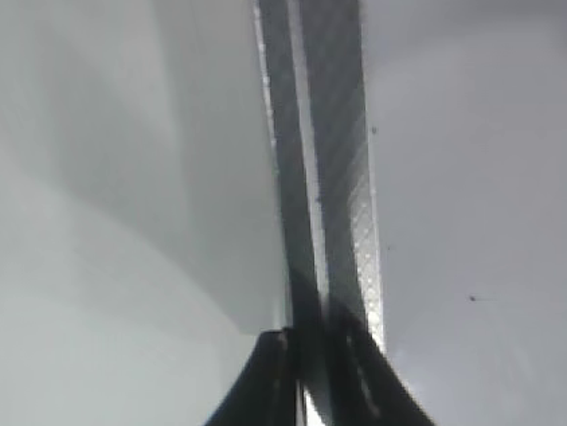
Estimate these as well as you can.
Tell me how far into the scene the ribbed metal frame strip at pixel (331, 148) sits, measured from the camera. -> 12.1 cm
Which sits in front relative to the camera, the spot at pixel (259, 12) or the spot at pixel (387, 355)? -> The spot at pixel (259, 12)
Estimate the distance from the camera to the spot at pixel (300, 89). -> 11.7 cm
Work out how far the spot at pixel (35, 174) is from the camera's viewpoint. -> 12.6 cm
